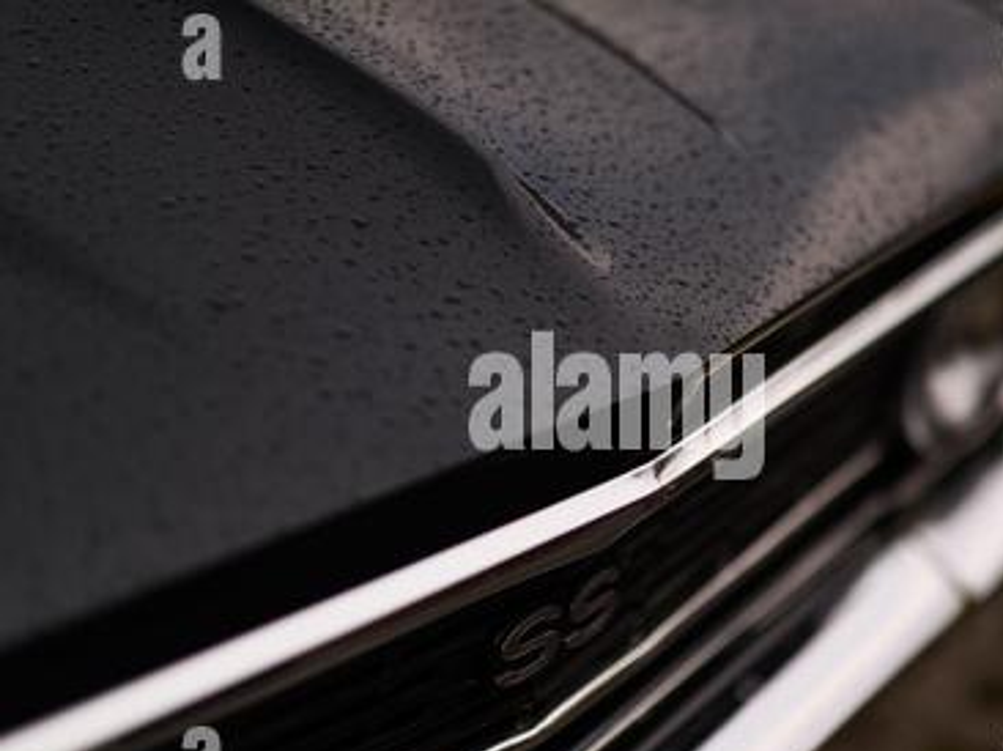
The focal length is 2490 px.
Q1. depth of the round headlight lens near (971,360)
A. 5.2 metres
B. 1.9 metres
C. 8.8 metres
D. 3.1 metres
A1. B

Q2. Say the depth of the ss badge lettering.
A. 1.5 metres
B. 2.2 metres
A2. A

